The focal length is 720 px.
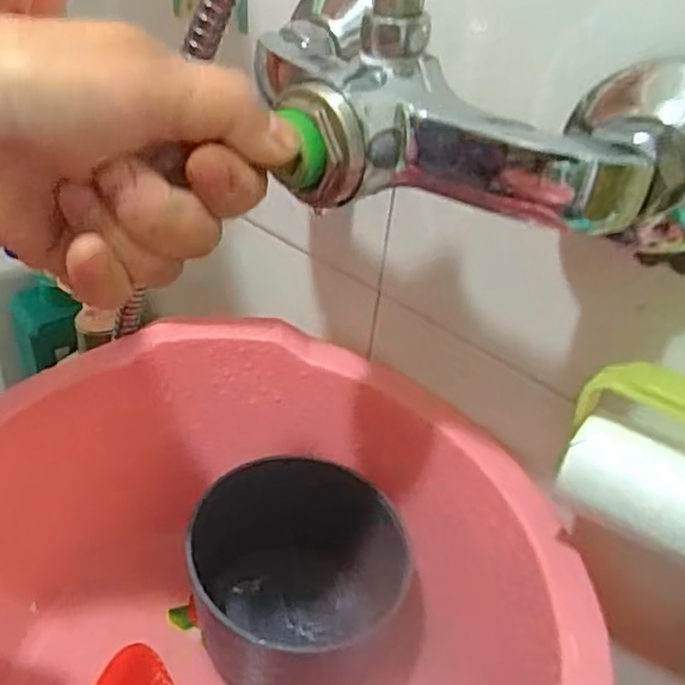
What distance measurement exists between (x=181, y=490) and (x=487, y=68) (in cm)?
28.2

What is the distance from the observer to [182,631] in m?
0.39

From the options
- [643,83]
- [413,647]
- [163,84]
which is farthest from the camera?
[413,647]

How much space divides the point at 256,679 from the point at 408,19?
1.026 feet

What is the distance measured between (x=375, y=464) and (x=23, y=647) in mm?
207

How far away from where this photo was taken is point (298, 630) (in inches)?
15.32

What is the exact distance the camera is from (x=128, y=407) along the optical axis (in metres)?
0.39

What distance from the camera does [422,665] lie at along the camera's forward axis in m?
0.38

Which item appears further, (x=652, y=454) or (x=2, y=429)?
(x=2, y=429)

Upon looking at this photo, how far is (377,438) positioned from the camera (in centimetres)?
39.5

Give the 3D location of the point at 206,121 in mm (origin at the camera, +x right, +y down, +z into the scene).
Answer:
(-39, -63, 197)

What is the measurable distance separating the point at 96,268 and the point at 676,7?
199mm

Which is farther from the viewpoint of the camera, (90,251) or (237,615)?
(237,615)

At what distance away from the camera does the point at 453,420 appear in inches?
14.29

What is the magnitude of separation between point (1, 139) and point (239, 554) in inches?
11.62

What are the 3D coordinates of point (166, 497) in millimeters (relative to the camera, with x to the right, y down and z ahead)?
(-105, 91, 419)

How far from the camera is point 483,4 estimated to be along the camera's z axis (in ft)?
0.90

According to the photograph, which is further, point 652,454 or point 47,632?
point 47,632

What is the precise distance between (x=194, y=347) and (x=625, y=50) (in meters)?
0.24

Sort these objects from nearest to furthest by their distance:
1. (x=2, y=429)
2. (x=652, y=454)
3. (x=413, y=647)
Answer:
(x=652, y=454) → (x=2, y=429) → (x=413, y=647)

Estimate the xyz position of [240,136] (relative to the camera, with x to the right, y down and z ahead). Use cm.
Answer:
(-3.0, -6.0, 20.4)

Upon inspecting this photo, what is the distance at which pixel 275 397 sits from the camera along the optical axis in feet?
1.34

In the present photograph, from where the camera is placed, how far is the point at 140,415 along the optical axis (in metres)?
0.40
